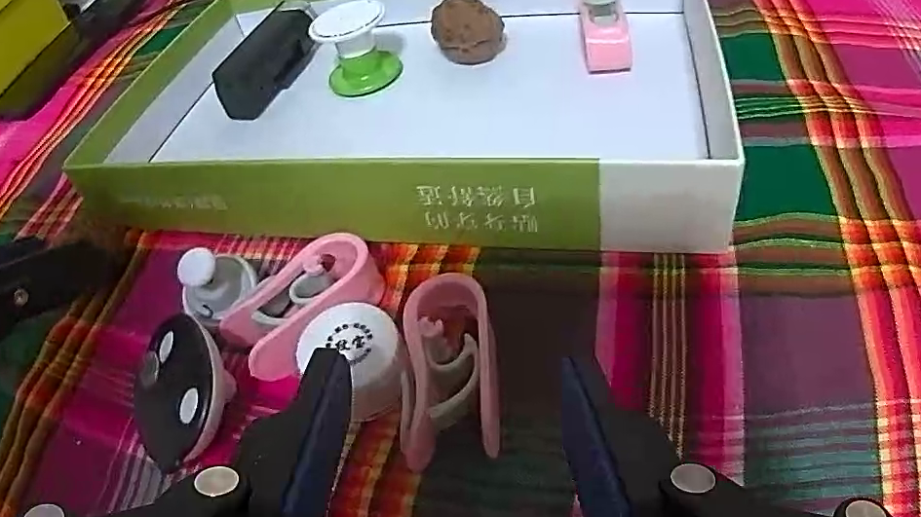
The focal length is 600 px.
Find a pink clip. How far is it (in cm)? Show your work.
Position in the image: (448, 298)
Edge pixels: (412, 372), (495, 372)
Span in pixels = 495 - 412 = 83 px
Real span ≈ 2.0 cm
Depth = focal length * real span / span in pixels = 600 * 2.0 / 83 = 14.5 cm
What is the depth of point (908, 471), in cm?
10.2
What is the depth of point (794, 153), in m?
0.18
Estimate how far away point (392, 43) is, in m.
0.28
